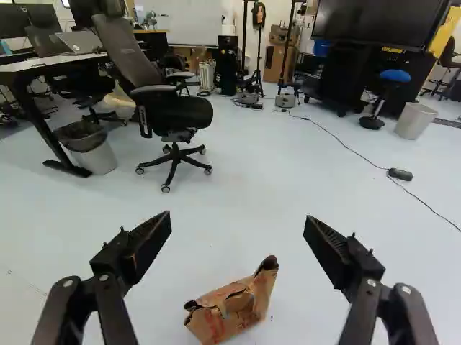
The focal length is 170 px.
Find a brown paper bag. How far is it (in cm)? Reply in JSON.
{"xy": [248, 302], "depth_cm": 63.4}
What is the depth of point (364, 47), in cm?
230.8
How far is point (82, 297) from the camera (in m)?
0.100
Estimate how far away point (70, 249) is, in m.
1.041
